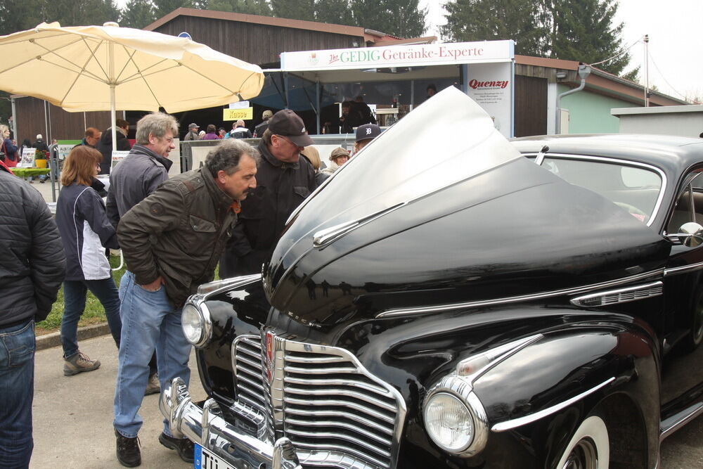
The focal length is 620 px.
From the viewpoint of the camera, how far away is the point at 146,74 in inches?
336

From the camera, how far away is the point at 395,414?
228cm

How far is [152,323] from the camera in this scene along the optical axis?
358 centimetres

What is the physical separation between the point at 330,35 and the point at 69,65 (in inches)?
602

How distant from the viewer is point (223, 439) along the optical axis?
9.07 feet

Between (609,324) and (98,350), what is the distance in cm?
471

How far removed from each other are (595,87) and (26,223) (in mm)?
23860

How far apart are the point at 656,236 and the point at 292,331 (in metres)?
1.81

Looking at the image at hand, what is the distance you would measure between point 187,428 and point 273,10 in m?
70.4

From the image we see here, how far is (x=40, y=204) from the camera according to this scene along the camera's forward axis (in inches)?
116

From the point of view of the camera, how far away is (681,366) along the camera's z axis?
133 inches

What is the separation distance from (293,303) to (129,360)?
1.50m

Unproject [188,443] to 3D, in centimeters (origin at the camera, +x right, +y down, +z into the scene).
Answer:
(-97, 125, 371)

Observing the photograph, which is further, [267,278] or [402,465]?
[267,278]

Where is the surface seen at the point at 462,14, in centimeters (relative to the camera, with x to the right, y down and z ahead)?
(1046, -2079, 5850)

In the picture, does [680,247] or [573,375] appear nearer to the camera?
[573,375]

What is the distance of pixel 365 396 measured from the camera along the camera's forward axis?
235 centimetres

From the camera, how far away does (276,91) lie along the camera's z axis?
16.1 metres

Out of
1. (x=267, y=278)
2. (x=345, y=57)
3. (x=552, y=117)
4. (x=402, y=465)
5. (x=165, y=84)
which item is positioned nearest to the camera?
(x=402, y=465)

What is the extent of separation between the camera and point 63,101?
8.70 meters

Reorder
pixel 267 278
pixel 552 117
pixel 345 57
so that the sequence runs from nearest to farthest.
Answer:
pixel 267 278 < pixel 345 57 < pixel 552 117

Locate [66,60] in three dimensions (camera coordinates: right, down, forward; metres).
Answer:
(-3.63, -2.22, 7.88)

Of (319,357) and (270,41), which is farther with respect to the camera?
(270,41)
